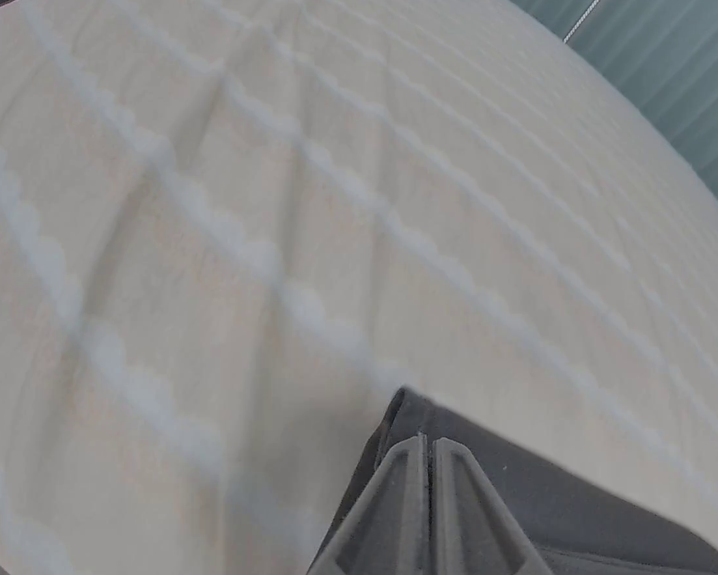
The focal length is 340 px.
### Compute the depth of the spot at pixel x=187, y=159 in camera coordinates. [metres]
0.175 metres

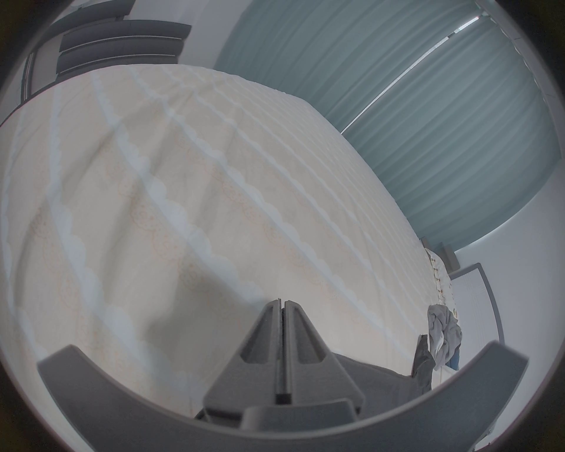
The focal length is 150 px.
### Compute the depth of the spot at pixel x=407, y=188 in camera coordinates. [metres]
1.052 metres

